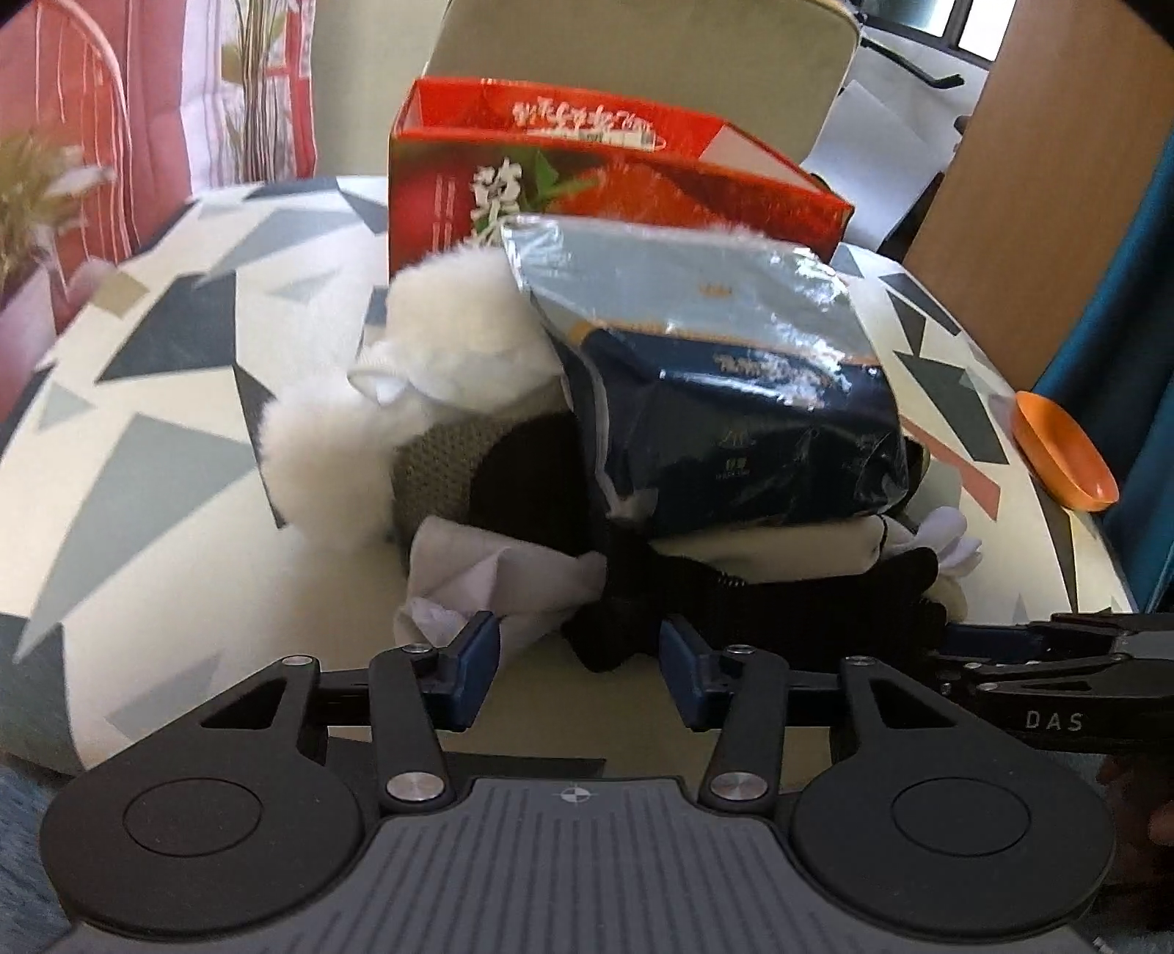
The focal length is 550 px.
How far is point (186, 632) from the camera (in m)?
0.181
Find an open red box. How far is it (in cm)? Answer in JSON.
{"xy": [587, 183], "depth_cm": 27.8}
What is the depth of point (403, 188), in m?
0.258
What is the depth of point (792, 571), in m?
0.211
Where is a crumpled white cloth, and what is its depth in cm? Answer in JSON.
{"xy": [499, 573], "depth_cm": 18.0}
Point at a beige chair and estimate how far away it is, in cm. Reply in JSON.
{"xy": [646, 44], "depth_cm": 38.9}
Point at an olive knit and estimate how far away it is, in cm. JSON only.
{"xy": [439, 470], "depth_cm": 19.7}
